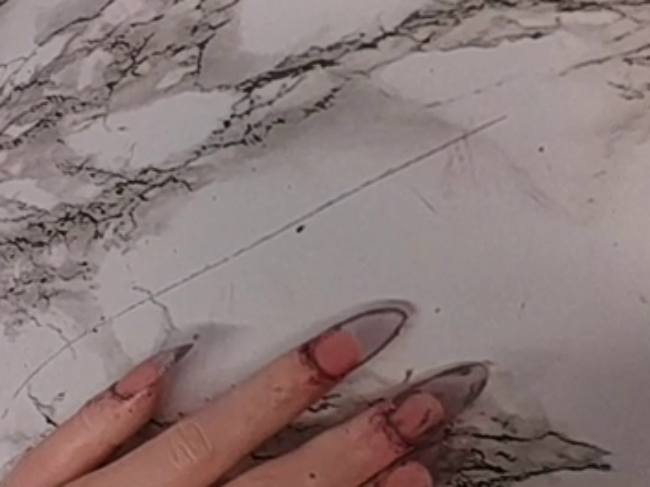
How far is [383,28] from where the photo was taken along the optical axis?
0.18 m

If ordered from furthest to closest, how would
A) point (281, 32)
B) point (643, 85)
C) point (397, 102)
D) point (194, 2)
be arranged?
point (194, 2), point (281, 32), point (397, 102), point (643, 85)

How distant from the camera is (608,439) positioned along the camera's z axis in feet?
0.41

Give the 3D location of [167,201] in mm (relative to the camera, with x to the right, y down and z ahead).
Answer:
(-49, -13, 195)

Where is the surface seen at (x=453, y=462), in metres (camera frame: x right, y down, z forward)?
(0.029, 0.050, 0.139)

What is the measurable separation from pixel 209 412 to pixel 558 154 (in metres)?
0.10

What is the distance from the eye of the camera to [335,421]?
6.04 inches

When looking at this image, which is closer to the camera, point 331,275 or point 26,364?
point 331,275

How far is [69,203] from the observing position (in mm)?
216

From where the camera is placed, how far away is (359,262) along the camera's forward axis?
0.16 m

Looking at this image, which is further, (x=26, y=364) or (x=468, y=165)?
(x=26, y=364)

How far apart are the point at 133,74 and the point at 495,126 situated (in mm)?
132

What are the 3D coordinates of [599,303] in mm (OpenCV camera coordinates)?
(61, 13, 134)

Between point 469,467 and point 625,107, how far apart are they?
3.69 inches

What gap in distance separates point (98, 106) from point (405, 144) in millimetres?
122

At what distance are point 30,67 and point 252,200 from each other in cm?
14.5

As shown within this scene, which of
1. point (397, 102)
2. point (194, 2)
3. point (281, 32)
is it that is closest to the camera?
point (397, 102)

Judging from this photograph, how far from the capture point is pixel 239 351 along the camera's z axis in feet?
0.56

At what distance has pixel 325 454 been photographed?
138mm

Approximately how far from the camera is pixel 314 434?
155mm

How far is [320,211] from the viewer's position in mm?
170

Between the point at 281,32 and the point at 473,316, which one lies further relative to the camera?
the point at 281,32
